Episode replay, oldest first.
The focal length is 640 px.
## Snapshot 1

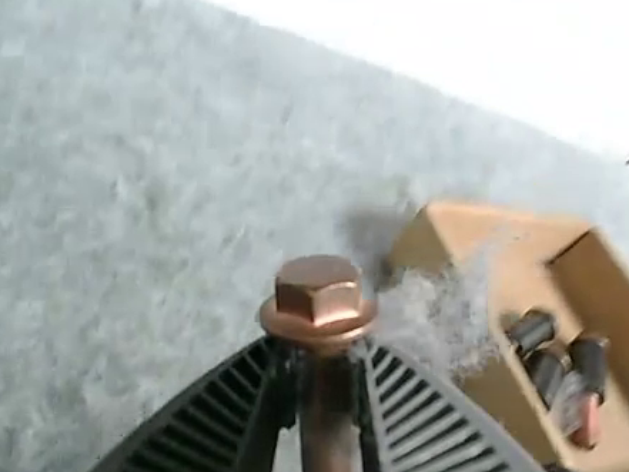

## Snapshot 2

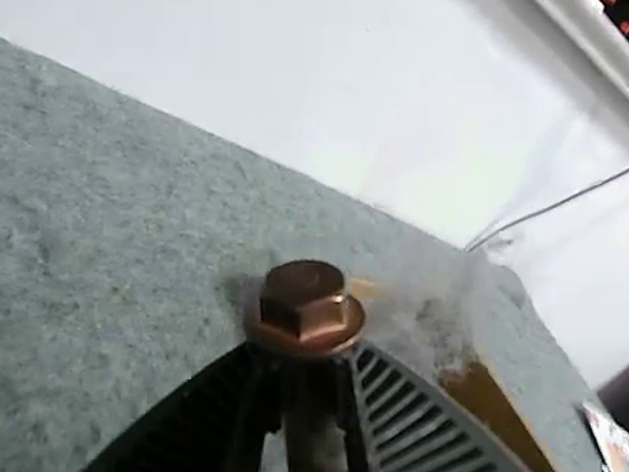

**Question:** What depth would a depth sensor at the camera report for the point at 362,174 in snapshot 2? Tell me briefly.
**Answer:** It's about 609 mm away.

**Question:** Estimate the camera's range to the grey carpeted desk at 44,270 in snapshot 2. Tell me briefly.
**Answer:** 289 mm, roughly.

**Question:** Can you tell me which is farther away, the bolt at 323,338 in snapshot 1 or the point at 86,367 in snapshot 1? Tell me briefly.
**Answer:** The point at 86,367 in snapshot 1, by depth.

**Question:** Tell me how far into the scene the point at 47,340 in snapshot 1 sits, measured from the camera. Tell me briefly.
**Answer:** It's about 214 mm away.

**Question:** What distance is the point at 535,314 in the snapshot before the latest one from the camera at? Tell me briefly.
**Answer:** Depth: 350 mm.

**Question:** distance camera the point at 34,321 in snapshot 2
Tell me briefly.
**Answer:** Close to 264 mm.

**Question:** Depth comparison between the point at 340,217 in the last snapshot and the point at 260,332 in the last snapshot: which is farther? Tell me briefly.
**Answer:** Farther: the point at 340,217 in the last snapshot

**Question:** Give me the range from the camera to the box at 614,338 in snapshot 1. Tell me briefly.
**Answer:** Around 375 mm.

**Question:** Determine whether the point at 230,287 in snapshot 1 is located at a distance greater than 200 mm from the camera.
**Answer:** Yes

